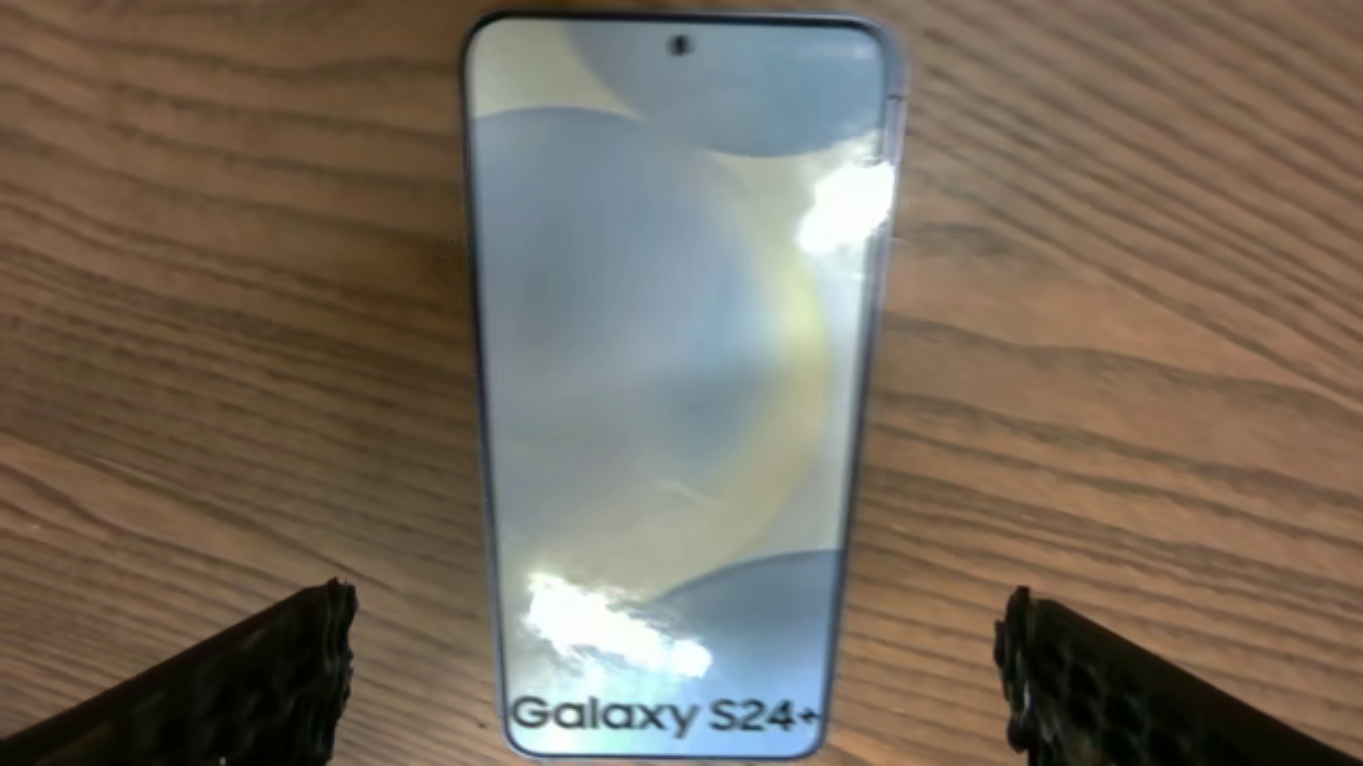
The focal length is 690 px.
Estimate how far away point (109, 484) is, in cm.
14.6
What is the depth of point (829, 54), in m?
0.12
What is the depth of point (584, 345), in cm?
13.0
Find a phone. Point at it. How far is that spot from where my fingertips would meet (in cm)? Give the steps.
Where the fingertips would meet: at (676, 629), depth: about 9.5 cm
Phone: at (671, 362), depth: about 13.1 cm
Ahead = object depth - fingertip depth = 13.1 - 9.5 = 3.6 cm
Right of the fingertips: about -0.1 cm
Down from the fingertips: about -3.8 cm
Total distance = sqrt(ahead^2 + right^2 + down^2) = sqrt(3.6^2 + (-0.1)^2 + (-3.8)^2) = 5.2 cm
